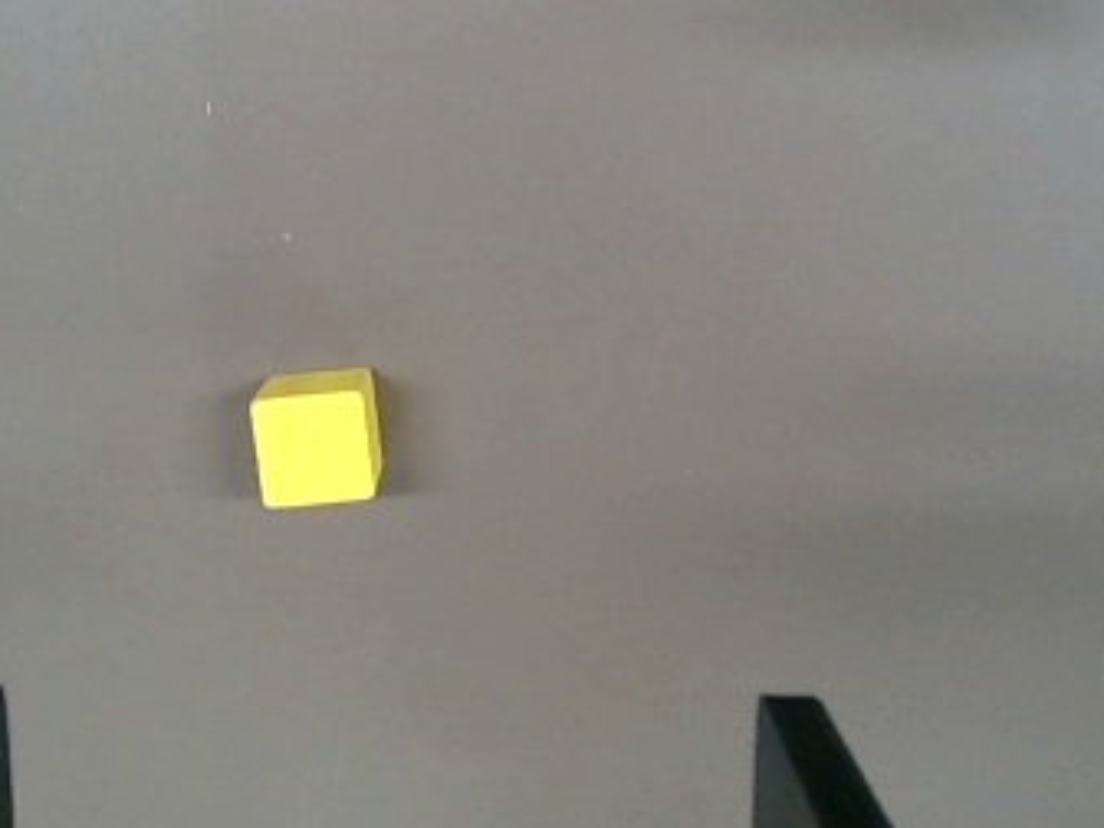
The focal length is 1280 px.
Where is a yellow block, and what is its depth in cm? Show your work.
Location: (313, 422)
Endpoints: (253, 444), (381, 432)
Size in pixels = sqrt((381 - 253)**2 + (444 - 432)**2) = 129 px
True size ~ 5.5 cm
Distance from the camera = focal length * true size / size in pixels = 1280 * 5.5 / 129 = 54.6 cm
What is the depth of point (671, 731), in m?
0.620
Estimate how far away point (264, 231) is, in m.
0.585
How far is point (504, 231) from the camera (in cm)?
58.4
